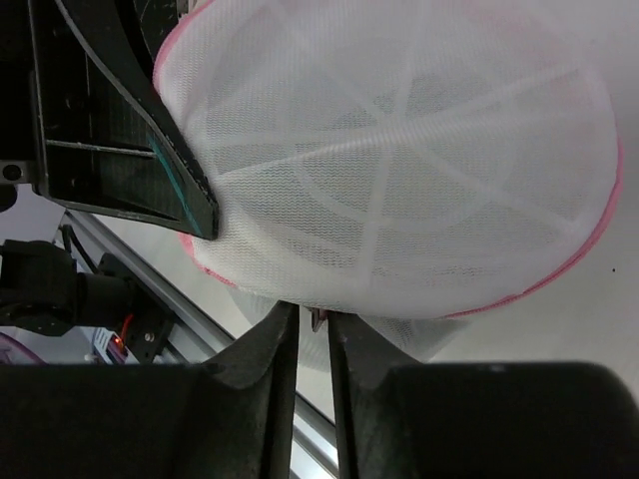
* **pixel (269, 238) camera distance:** 119 mm
* **distance between pixel (431, 248) and pixel (454, 353):** 160 mm
* **estimated depth of pixel (431, 248):** 122 mm
* **pixel (314, 457) / pixel (296, 303) distance:** 228 mm
* **deeper object, pixel (296, 303) vs pixel (314, 457):** pixel (314, 457)
